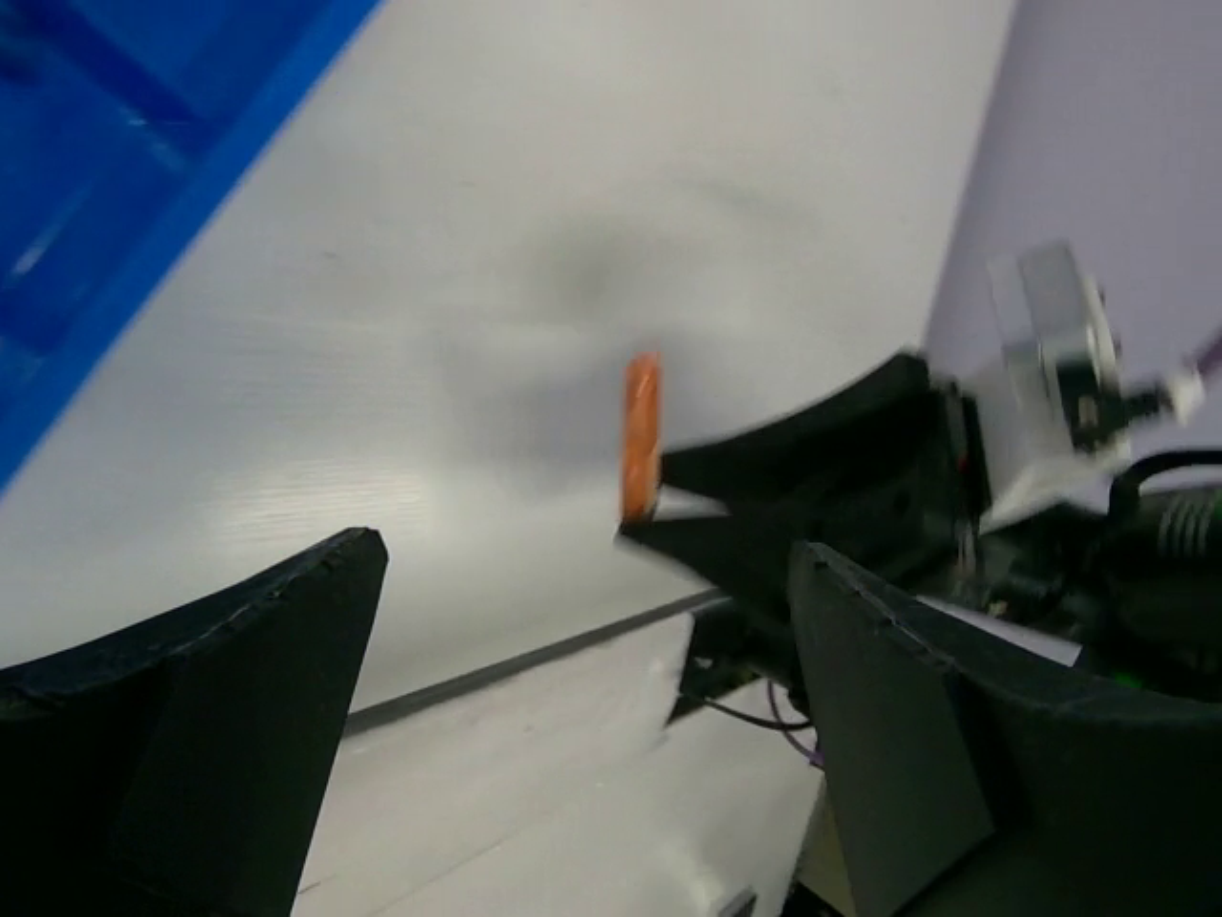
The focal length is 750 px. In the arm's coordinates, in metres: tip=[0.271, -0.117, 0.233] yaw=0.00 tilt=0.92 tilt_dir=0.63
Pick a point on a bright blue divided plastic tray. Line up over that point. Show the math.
Bright blue divided plastic tray: pixel (138, 104)
Spot straight below the gripper: (184, 356)
Gap right in the picture ≈ -0.003 m
Gap up in the picture ≈ 0.088 m
Picture right, in the arm's axes = (cos(yaw), sin(yaw)) = (cos(0.00), sin(0.00)) = (1.000, 0.000)
Picture up, in the arm's axes = (-sin(yaw), cos(yaw)) = (0.000, 1.000)
Move = gap right · picture right + gap up · picture up = -0.003 · (1.000, 0.000) + 0.088 · (0.000, 1.000) = (-0.003, 0.088) m
New position = tip + move = (0.271, -0.117) + (-0.003, 0.088) = (0.268, -0.029) m
Distance to move = √((-0.003)² + 0.088²) = 0.088 m
Already lined up (within 0.02 m)? 0.088 ≥ 0.02, so no
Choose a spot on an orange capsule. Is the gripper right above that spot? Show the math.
Orange capsule: pixel (642, 396)
Spot straight below the gripper: (184, 356)
Gap right in the picture ≈ 0.105 m
Gap up in the picture ≈ -0.008 m
Picture right, in the arm's axes = (cos(yaw), sin(yaw)) = (cos(0.00), sin(0.00)) = (1.000, 0.000)
Picture up, in the arm's axes = (-sin(yaw), cos(yaw)) = (0.000, 1.000)
Move = gap right · picture right + gap up · picture up = 0.105 · (1.000, 0.000) + (-0.008) · (0.000, 1.000) = (0.105, -0.008) m
New position = tip + move = (0.271, -0.117) + (0.105, -0.008) = (0.376, -0.125) m
Distance to move = √(0.105² + (-0.008)²) = 0.105 m
Lined up (within 0.02 m)? 0.105 ≥ 0.02, so no
